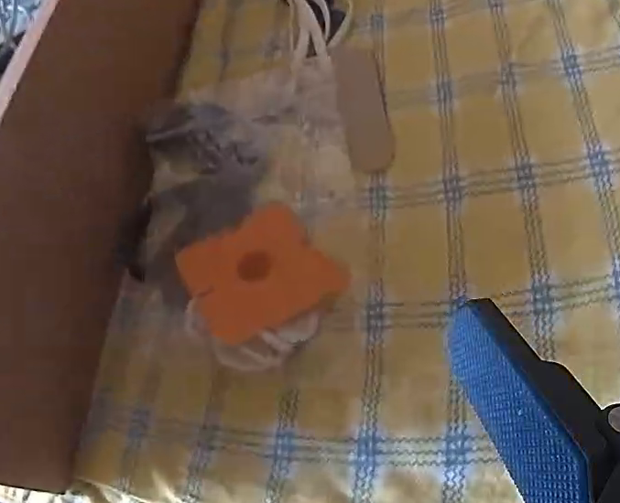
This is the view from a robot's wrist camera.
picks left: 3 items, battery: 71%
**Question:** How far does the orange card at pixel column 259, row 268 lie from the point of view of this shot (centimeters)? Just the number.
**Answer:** 21.0

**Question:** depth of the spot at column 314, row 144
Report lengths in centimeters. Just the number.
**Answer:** 24.0

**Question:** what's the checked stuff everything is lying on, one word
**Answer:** Cloth

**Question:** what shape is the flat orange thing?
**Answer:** It's a flat piece with notched, lobed edges, a bit like a flower or cross, with a dark round spot in the middle.

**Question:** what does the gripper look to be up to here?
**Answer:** It seems to be near a few loose items on a checked cloth, perhaps to pick one up, but it isn't holding anything yet.

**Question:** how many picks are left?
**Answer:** 3 items

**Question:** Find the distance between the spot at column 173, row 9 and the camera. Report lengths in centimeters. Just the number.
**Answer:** 27.7

